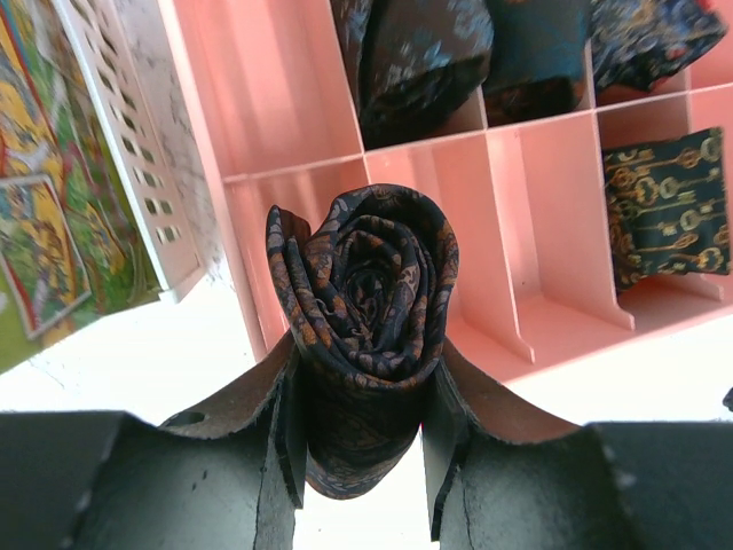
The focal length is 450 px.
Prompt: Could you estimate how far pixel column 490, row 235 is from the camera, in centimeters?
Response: 21.7 cm

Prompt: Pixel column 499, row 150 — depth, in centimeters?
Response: 27.3 cm

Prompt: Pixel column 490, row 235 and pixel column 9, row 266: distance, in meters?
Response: 0.182 m

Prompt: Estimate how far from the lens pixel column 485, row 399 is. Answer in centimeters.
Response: 8.5 cm

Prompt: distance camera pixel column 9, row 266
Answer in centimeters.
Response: 10.4 cm

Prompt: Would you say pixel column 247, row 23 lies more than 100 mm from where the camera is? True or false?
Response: True

